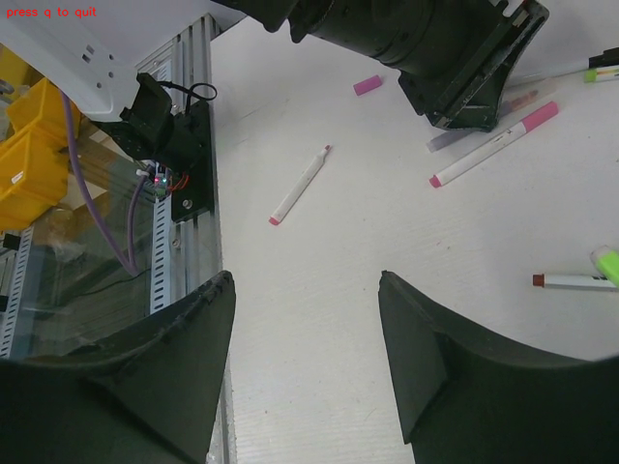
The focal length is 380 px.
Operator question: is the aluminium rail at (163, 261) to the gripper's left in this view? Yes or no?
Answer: yes
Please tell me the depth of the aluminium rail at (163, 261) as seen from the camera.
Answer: 517mm
